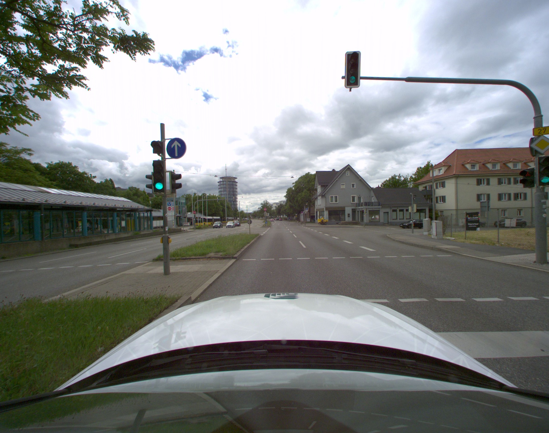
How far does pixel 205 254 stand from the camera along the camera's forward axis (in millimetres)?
8233

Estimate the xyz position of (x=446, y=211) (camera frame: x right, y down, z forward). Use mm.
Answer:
(32676, -759, 39854)

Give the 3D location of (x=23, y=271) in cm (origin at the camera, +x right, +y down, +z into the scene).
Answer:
(-924, 203, 745)

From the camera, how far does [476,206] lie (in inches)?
1478

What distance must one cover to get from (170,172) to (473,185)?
165 ft

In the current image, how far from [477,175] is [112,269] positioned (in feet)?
173

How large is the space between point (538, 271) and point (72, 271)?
14254 mm

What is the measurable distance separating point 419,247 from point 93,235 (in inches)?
943

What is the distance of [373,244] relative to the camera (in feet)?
38.5

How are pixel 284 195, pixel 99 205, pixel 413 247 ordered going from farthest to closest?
pixel 284 195 > pixel 99 205 > pixel 413 247

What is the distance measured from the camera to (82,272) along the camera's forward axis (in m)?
6.74

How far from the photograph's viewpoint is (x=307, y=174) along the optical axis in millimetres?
60594

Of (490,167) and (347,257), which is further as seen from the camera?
(490,167)

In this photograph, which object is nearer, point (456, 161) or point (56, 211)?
point (56, 211)

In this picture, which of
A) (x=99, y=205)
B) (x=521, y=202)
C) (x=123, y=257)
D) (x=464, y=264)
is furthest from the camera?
(x=521, y=202)

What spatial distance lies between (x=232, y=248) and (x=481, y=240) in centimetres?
1249

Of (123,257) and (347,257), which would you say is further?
(123,257)

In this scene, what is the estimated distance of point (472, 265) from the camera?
21.1ft

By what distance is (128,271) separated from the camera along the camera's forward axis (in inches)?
252

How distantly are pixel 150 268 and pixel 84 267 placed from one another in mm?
3103

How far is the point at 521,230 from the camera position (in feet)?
46.1

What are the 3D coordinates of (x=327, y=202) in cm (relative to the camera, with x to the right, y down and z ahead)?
(998, -253, 4167)

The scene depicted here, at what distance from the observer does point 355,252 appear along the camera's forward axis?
30.3ft
